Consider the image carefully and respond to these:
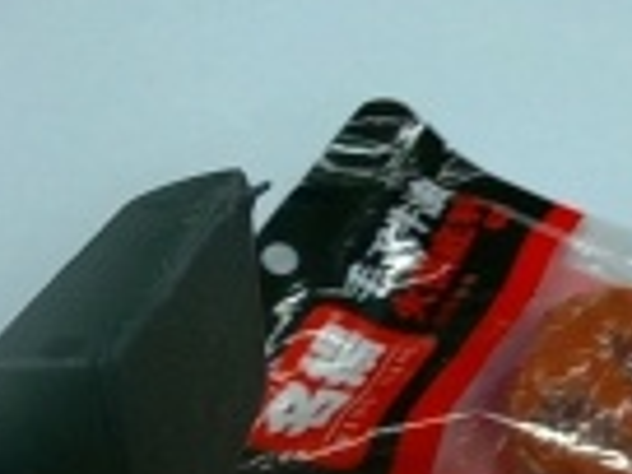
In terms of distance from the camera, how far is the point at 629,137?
0.933 feet

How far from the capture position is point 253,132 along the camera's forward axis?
30.0 cm

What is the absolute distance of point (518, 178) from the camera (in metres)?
0.28

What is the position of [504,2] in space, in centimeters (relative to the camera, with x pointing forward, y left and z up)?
(32.7, -6.2, 7.6)

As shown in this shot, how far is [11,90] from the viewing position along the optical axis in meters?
0.32

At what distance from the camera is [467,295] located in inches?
9.53

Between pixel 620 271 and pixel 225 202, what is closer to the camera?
pixel 225 202

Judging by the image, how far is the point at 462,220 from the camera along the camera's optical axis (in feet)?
0.86

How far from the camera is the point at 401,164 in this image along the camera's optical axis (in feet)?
0.88

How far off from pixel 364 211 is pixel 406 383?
5.4cm

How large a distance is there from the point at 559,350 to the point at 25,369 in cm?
16.4

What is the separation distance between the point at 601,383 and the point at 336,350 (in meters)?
0.06

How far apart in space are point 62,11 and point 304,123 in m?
0.09

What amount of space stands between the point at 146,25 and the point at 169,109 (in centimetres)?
4.0

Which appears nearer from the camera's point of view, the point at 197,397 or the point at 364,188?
the point at 197,397

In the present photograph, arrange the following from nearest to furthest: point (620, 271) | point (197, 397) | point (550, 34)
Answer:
point (197, 397)
point (620, 271)
point (550, 34)

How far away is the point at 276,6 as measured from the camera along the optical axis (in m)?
0.33

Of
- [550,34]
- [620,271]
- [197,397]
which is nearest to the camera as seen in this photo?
[197,397]

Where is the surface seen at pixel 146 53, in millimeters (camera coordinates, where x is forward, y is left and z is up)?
(325, 49, 55)

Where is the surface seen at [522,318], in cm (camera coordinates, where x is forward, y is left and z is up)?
(23.1, -4.8, -1.9)

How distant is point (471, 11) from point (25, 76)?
0.449ft

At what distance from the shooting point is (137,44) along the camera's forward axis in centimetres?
32.8

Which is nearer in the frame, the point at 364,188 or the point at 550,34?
the point at 364,188
